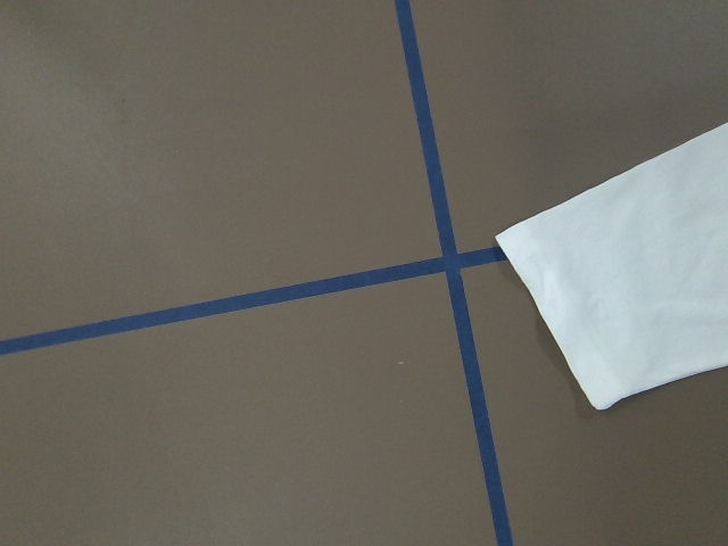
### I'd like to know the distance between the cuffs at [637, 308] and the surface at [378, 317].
About 16.7 cm.

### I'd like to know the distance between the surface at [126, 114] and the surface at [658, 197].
About 36.9 cm.

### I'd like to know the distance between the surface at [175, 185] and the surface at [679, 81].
About 34.7 cm.

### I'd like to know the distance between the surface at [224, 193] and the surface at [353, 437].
About 18.9 cm.

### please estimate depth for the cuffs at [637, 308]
The camera is 34.0 cm from the cuffs at [637, 308].

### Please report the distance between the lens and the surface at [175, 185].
Estimated at 37.3 cm.

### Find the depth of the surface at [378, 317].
Approximately 35.6 cm.

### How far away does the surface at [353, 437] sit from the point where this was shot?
Approximately 35.4 cm.

